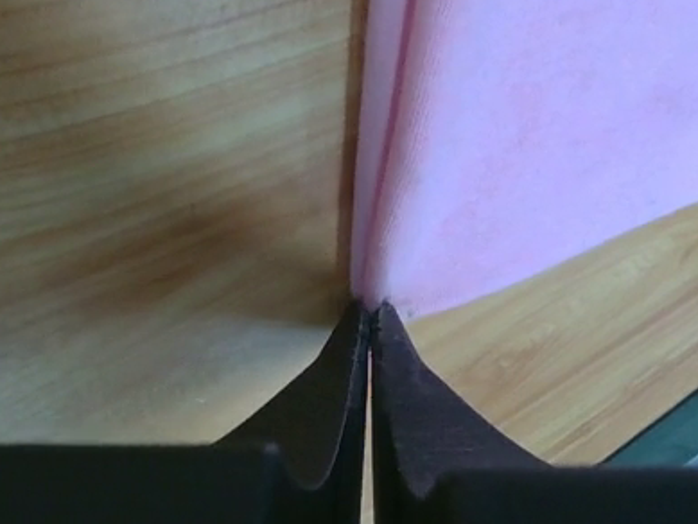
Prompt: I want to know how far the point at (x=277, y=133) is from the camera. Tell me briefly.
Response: About 108 mm from the camera.

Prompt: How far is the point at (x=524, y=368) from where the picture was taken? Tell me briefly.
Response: Approximately 223 mm.

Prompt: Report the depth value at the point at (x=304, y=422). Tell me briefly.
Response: Depth: 87 mm.

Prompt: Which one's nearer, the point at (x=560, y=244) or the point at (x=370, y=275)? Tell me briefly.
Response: Looks like the point at (x=370, y=275).

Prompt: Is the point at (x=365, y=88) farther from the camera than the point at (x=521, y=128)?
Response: No.

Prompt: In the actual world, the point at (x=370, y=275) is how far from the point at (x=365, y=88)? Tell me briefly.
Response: Estimated: 42 mm.

